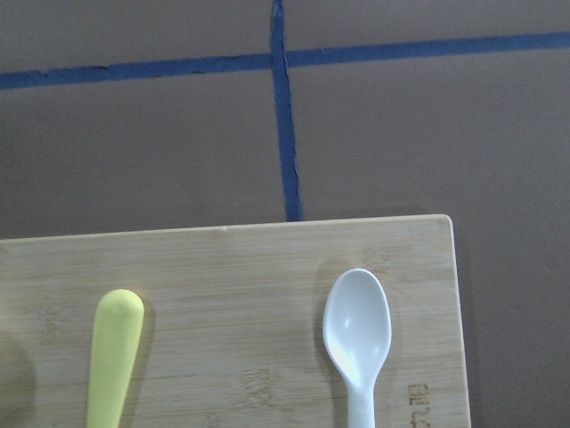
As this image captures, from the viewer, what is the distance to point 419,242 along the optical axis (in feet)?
0.708

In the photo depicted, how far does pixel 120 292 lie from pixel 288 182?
104 millimetres

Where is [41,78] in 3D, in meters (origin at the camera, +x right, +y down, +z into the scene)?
(-0.139, -0.079, 0.235)

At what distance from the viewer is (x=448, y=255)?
215mm

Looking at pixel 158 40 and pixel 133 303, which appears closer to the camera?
pixel 133 303

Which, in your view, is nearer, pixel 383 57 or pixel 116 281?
pixel 116 281

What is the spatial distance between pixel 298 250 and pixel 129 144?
11.2cm

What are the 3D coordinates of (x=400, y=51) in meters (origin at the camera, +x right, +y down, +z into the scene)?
(0.067, -0.097, 0.242)

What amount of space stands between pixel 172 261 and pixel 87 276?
0.140ft

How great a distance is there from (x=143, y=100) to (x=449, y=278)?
0.633 ft

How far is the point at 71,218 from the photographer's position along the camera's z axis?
227mm

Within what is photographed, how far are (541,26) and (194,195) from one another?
0.229m

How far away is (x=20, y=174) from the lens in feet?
0.752

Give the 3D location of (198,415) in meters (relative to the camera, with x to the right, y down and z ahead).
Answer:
(-0.043, 0.097, 0.202)

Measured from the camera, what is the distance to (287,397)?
0.205 meters

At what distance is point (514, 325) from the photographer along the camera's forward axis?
0.230m

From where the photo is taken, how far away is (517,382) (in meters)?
0.227

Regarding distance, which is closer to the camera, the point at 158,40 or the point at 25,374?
the point at 25,374

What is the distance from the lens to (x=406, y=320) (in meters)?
0.211

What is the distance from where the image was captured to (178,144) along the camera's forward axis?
0.764ft

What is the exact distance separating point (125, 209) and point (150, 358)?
0.081 meters
